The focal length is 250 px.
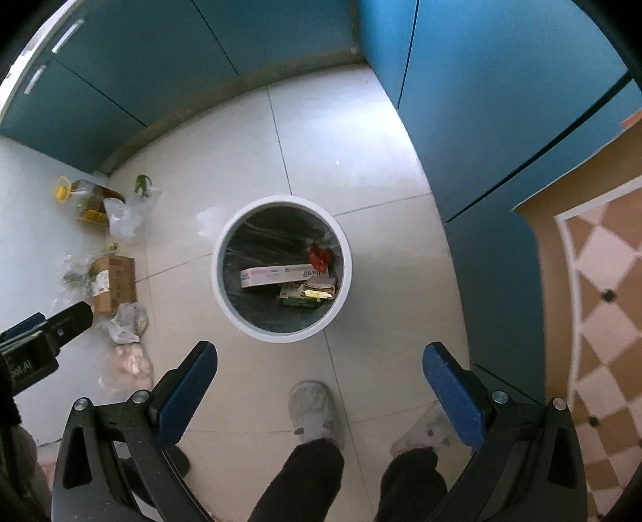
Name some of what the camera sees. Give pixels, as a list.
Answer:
- patterned orange floor (602, 301)

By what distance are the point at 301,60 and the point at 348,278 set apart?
0.741 meters

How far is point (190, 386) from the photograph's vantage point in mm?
82

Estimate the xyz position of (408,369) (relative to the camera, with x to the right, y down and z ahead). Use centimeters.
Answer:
(23.3, 25.8, 58.7)

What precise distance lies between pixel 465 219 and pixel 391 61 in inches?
16.41

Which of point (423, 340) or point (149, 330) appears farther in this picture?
point (149, 330)

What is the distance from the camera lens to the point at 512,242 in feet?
0.874

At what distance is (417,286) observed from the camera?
59.5 centimetres

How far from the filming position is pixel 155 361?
2.293 feet

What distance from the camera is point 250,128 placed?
0.682m

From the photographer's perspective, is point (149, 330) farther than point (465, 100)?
Yes

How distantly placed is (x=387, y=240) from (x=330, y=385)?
0.407 m

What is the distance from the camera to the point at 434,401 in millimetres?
571

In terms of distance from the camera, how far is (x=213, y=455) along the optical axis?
655 mm

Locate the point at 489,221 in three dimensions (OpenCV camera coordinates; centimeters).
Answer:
(26.3, -7.7, 31.6)

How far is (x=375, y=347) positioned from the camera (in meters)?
0.602

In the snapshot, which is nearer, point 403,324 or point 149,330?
point 403,324

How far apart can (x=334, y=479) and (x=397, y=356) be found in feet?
1.131
